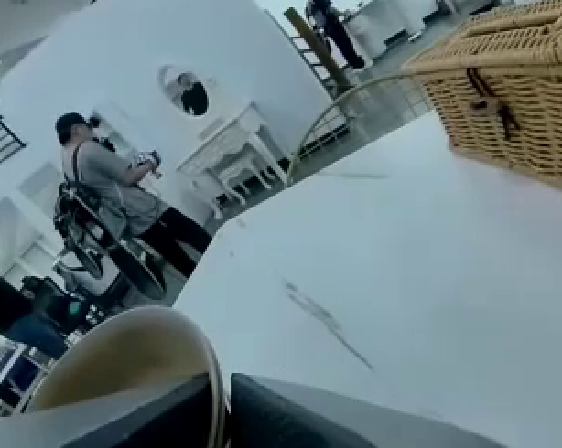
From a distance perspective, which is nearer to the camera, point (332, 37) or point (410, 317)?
point (410, 317)

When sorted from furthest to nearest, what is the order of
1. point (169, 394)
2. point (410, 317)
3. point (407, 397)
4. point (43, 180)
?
point (43, 180), point (410, 317), point (407, 397), point (169, 394)

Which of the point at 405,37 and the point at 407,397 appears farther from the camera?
the point at 405,37

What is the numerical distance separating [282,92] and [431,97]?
2401mm

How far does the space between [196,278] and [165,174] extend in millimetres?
2941

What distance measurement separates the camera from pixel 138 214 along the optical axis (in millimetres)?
1396

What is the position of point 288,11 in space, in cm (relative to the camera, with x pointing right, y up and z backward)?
(19.3, 269.0, -308.7)

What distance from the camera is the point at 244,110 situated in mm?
2306

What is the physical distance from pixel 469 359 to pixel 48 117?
457.3 centimetres

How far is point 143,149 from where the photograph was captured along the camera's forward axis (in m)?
2.883

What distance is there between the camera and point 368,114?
2.549 m

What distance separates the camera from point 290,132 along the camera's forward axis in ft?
8.586

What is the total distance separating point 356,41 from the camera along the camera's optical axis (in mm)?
3779

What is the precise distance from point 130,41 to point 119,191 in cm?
195.1

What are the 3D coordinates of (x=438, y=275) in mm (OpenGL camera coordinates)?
(111, -34, -184)

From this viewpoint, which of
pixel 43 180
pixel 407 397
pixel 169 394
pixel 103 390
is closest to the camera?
pixel 169 394

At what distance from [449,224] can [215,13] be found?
2641mm

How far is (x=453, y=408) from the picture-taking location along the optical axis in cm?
11.4

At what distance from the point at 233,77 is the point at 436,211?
2570mm

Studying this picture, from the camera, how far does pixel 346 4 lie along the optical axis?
12.185ft

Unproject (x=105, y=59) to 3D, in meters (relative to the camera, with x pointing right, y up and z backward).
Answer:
(-1.783, 1.815, -2.327)

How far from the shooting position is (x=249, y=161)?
2.544 m

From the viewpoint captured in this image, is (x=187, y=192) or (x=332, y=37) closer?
(x=187, y=192)
